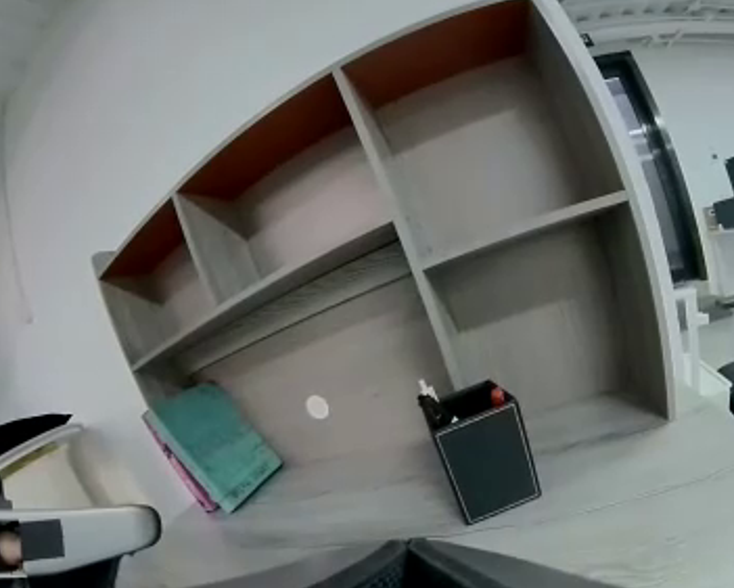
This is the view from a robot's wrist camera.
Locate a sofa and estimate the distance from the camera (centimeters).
I can't answer that: there isn't a sofa in the photo.

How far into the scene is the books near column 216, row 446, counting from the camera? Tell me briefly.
Estimated at 55.4cm.

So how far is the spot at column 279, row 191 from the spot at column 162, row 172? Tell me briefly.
The distance is about 34.1cm.

